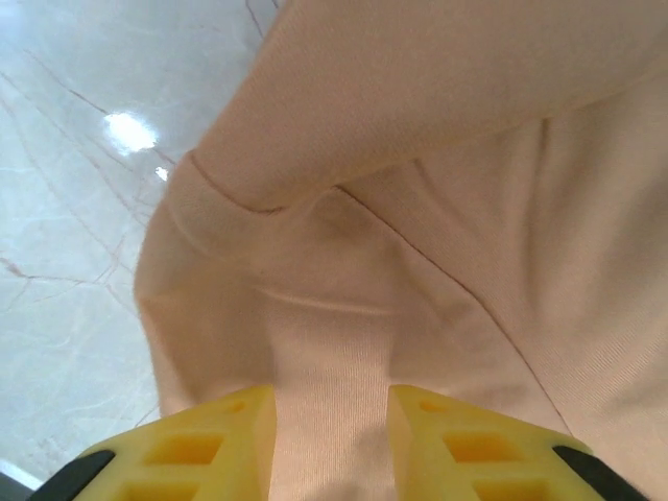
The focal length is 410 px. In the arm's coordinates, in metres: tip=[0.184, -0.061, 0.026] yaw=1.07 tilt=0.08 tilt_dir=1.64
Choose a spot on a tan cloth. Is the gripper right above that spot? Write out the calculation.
Tan cloth: pixel (423, 198)
Going straight down, the gripper lands at: (328, 378)
Error right in the image ≈ 0.021 m
Error up in the image ≈ 0.045 m
Image right, in the arm's axes = (cos(yaw), sin(yaw)) = (cos(1.07), sin(1.07)) = (0.480, 0.877)
Image up, in the arm's axes = (-sin(yaw), cos(yaw)) = (-0.877, 0.480)
Move = error right * image right + error up * image up = 0.021 * (0.480, 0.877) + 0.045 * (-0.877, 0.480) = (-0.029, 0.040) m
Target = tip + move = (0.184, -0.061) + (-0.029, 0.040) = (0.155, -0.021) m
Distance to move = sqrt((-0.029)^2 + 0.040^2) = 0.049 m
Lined up (within 0.02 m)? 0.049 >= 0.02, so no
